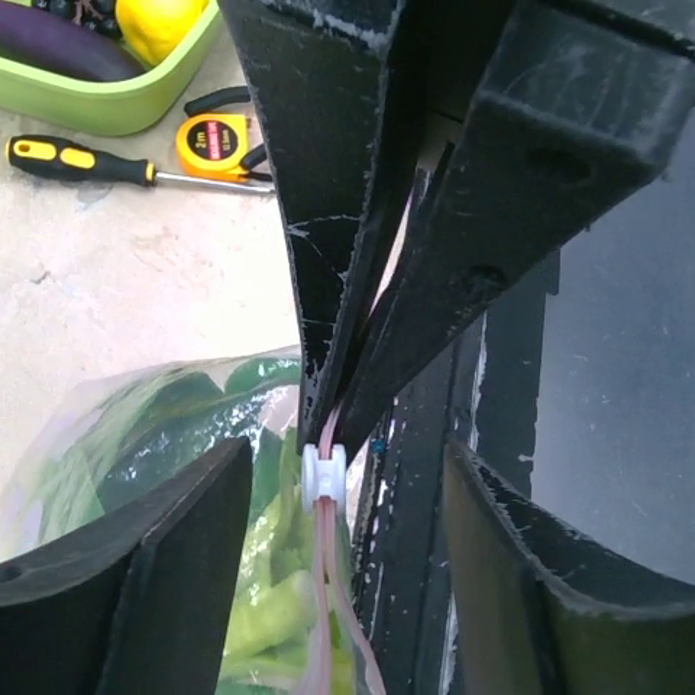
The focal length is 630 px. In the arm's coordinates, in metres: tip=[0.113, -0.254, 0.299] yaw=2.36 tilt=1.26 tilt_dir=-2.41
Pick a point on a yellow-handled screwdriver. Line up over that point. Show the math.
Yellow-handled screwdriver: pixel (42, 155)
Going straight down, the gripper lands at: (346, 453)
Offset right in the image ≈ -0.194 m
Offset up in the image ≈ 0.272 m
Image right, in the arm's axes = (cos(yaw), sin(yaw)) = (cos(2.36), sin(2.36)) = (-0.710, 0.704)
Image up, in the arm's axes = (-sin(yaw), cos(yaw)) = (-0.704, -0.710)
Move = offset right × image right + offset up × image up = -0.194 × (-0.710, 0.704) + 0.272 × (-0.704, -0.710) = (-0.054, -0.330) m
New position = tip + move = (0.113, -0.254) + (-0.054, -0.330) = (0.059, -0.584) m
Length of the move = √((-0.054)² + (-0.330)²) = 0.334 m
Lined up before the move (within 0.02 m)? 0.334 ≥ 0.02, so no
